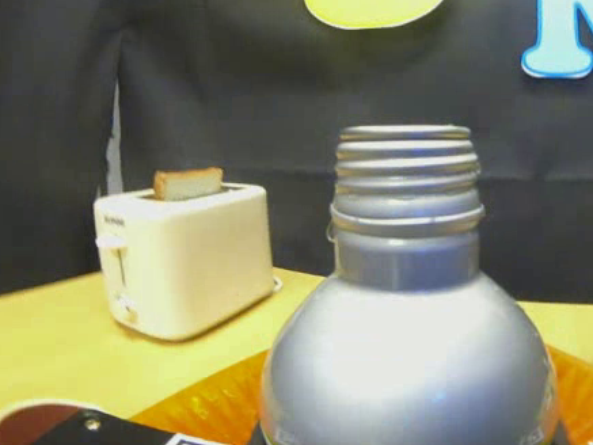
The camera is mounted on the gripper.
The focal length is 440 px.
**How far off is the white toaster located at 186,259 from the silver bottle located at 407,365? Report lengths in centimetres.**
39.4 centimetres

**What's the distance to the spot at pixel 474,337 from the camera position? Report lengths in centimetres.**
7.5 centimetres

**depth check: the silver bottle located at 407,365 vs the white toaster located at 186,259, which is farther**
the white toaster

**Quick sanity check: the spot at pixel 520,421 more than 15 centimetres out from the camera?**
nope

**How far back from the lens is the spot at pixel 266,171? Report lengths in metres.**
0.784 metres

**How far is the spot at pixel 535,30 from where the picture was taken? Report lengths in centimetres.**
51.2 centimetres

